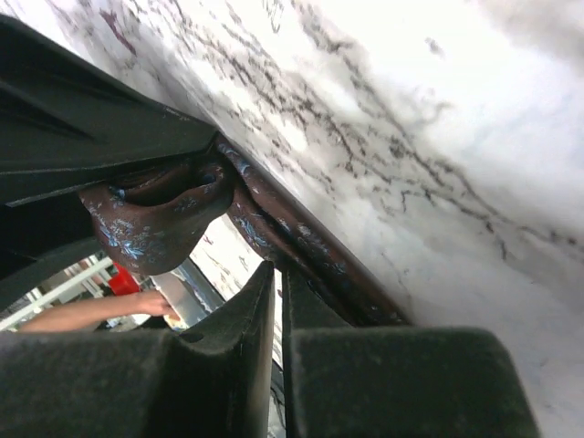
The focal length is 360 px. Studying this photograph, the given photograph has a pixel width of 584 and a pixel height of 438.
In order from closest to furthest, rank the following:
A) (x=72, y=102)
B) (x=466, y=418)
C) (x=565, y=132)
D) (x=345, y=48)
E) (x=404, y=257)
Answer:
(x=466, y=418) < (x=565, y=132) < (x=345, y=48) < (x=404, y=257) < (x=72, y=102)

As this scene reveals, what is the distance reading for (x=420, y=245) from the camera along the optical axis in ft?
0.290

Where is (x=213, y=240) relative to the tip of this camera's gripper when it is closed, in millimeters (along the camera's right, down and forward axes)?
(-46, -7, 85)

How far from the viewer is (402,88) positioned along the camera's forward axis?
0.067 metres

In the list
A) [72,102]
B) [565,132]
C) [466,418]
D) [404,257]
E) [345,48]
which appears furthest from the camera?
[72,102]

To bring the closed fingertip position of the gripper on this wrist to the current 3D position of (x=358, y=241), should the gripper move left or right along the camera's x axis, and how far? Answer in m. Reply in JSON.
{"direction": "right", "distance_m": 0.025}

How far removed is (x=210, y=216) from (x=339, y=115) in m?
0.067

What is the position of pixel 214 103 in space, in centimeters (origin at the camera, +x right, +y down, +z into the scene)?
(-2.8, -4.2, 12.7)

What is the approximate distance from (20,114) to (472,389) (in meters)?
0.140

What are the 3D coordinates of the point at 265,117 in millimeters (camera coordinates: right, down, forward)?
(-9, -31, 107)

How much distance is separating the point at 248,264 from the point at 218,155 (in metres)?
0.087

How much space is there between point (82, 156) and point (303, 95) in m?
0.073

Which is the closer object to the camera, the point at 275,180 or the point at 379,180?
the point at 379,180

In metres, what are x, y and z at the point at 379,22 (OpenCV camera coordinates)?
(0.015, -0.035, 0.063)

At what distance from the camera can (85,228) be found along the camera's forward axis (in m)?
0.143

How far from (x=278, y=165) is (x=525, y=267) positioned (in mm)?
75

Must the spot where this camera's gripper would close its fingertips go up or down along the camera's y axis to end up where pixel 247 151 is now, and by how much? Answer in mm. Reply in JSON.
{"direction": "up", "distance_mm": 44}

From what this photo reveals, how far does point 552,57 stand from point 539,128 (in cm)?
1.0

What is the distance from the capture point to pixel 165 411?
0.035 meters

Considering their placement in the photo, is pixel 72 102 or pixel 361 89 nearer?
pixel 361 89

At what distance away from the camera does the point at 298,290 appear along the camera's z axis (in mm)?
106

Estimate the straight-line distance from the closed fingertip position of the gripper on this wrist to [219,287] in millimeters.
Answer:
175

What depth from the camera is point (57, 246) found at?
0.137m

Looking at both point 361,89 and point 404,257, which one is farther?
point 404,257

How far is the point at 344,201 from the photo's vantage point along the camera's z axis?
10.2cm

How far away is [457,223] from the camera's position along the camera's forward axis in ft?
0.249

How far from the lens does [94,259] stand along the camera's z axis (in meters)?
1.988
